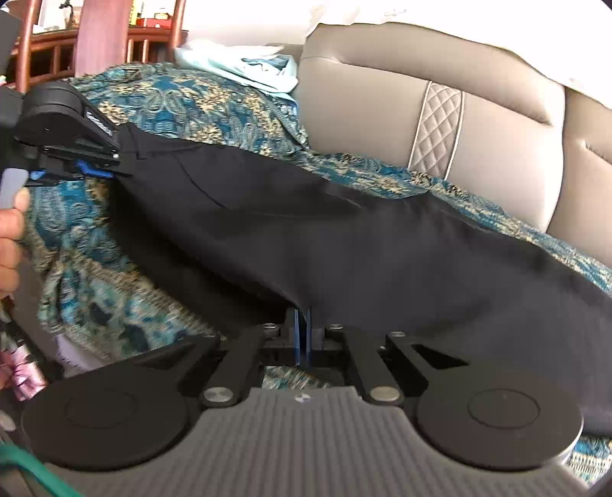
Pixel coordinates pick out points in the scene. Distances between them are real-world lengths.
Q1. Work out how far the spot at pixel (x=475, y=118) is from the spot at pixel (x=390, y=45).
A1. around 26 cm

Q2. Does the spot at pixel (x=240, y=296) or the spot at pixel (x=386, y=144) sit farther from the camera?
A2. the spot at pixel (x=386, y=144)

Q3. Measure how far the spot at pixel (x=240, y=296) and the spot at pixel (x=454, y=275) are from each other.
A3. around 17 cm

Q4. Need depth of the spot at pixel (x=113, y=339) from the camera.
A4. around 18 cm

Q5. Distance between the spot at pixel (x=215, y=52) and the spot at pixel (x=386, y=144) please
A5. around 46 cm

